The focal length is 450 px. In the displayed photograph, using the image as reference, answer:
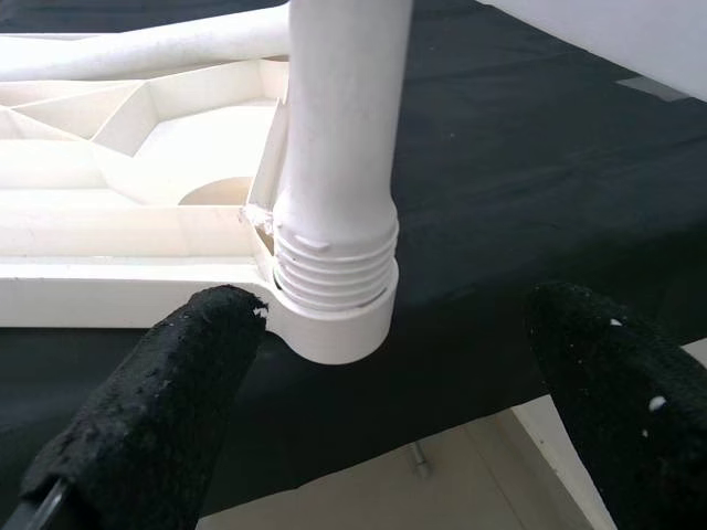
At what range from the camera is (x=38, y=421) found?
16.8 centimetres

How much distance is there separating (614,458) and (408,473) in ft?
2.74

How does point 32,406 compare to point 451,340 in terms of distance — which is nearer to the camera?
point 32,406

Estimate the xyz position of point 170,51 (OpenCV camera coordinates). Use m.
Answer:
(-0.144, -0.164, 0.344)

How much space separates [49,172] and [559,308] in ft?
0.89

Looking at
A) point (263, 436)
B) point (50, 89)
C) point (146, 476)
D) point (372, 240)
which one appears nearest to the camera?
point (146, 476)

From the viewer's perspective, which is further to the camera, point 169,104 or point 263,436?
point 169,104

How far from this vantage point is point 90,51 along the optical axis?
331mm

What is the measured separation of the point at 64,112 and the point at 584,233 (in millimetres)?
332

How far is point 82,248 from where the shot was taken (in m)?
0.20

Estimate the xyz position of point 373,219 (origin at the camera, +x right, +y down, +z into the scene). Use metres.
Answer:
(0.006, -0.016, 0.161)

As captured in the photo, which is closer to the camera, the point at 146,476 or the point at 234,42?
the point at 146,476

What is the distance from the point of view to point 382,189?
15.8 cm

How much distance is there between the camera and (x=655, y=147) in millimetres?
337

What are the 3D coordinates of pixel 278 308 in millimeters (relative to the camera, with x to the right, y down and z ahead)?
(-32, 18, 183)

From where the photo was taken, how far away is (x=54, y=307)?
19.1 cm

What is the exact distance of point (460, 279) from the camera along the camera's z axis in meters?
0.23

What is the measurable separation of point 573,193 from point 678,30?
298 mm

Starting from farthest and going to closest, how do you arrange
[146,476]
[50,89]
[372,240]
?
[50,89], [372,240], [146,476]

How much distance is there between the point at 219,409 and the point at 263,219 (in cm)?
12.8

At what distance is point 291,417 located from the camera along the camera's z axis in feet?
0.71

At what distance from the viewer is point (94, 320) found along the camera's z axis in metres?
0.20

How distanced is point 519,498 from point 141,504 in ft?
2.97
